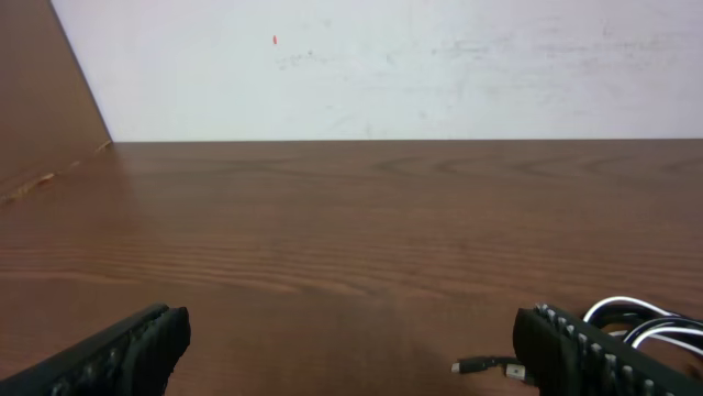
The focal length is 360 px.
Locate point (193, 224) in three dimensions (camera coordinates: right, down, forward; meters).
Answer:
(-0.190, 0.031, 0.422)

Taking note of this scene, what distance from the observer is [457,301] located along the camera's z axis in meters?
0.303

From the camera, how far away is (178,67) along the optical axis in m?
0.581

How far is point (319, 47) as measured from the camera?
21.41 inches

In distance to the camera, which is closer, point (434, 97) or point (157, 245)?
point (157, 245)

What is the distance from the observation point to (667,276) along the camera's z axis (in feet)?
1.032

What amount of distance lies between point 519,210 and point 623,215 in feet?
0.361

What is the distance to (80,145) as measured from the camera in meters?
0.602

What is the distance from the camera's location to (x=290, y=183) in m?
0.495

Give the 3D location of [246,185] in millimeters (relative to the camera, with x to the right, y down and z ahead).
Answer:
(-149, -18, 496)

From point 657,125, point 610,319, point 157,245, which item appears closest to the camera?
point 610,319

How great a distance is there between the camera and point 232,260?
0.364 m

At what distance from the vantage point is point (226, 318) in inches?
11.88

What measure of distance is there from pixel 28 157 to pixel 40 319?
1.120 ft

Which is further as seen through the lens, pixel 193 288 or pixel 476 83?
pixel 476 83

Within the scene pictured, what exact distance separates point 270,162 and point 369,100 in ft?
0.613

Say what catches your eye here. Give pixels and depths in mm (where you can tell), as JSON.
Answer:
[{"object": "pale wall", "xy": [385, 66], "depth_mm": 549}, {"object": "cables", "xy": [642, 322]}, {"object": "wooden side panel", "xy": [44, 99], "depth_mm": 544}]

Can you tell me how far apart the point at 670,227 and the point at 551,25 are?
30.6 cm
